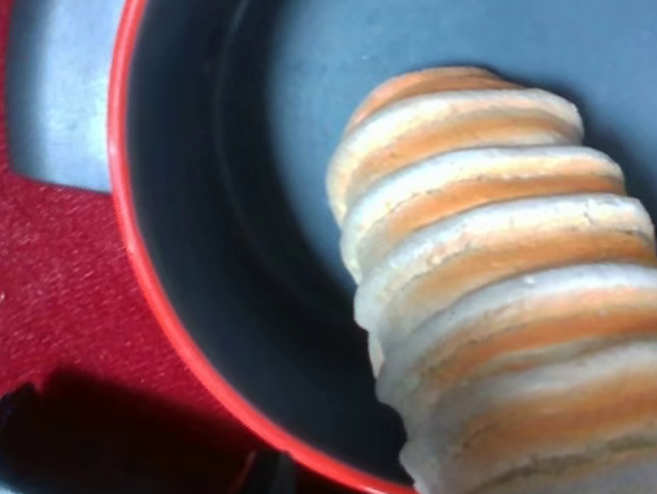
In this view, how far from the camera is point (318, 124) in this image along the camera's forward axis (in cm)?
20.6

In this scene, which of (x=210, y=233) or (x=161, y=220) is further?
(x=210, y=233)

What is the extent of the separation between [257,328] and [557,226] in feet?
0.24

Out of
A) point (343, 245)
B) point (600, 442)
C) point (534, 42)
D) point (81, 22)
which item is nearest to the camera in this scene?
point (600, 442)

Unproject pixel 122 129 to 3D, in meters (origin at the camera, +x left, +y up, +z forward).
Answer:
(0.037, 0.021, 0.142)

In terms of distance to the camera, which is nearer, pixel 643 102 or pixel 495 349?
pixel 495 349

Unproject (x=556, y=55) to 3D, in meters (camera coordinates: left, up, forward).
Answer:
(-0.057, 0.048, 0.200)

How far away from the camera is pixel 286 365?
18.1 centimetres

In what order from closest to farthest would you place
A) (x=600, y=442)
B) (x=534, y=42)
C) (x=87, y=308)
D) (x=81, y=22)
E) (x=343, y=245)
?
(x=600, y=442) → (x=81, y=22) → (x=343, y=245) → (x=534, y=42) → (x=87, y=308)

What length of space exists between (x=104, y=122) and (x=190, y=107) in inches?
1.45

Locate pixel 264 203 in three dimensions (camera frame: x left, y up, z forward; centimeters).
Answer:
(1.7, 1.2, 21.0)

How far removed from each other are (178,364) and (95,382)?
0.082 ft

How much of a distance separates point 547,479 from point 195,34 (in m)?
0.12

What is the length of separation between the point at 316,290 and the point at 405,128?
6.0cm

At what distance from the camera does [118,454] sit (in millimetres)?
210

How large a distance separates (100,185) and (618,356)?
9.8 centimetres

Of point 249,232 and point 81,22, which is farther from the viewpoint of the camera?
point 249,232

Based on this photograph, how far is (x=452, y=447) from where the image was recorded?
5.31 inches

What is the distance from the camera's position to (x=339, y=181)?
7.23 inches

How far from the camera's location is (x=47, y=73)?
147 millimetres

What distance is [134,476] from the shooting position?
20.5cm

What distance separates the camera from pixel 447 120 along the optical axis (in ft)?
0.56

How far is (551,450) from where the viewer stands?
12.3 centimetres
